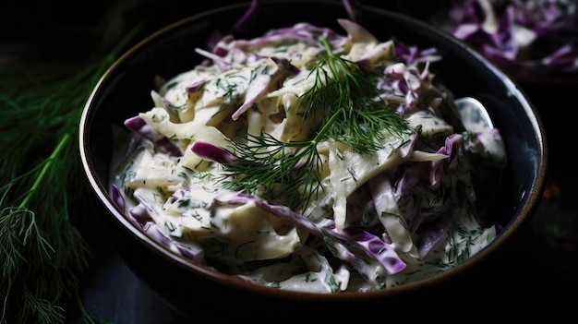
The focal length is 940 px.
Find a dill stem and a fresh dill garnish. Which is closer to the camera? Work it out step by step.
Dill stem: pixel (45, 169), depth: about 36.1 cm
Fresh dill garnish: pixel (336, 124), depth: about 31.7 cm
Compare the depths: 31.7 < 36.1
Closer to the camera: fresh dill garnish
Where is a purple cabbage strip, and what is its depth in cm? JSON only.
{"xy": [328, 231], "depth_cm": 29.9}
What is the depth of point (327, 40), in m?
0.365
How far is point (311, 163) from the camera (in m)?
0.306
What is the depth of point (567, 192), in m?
0.405
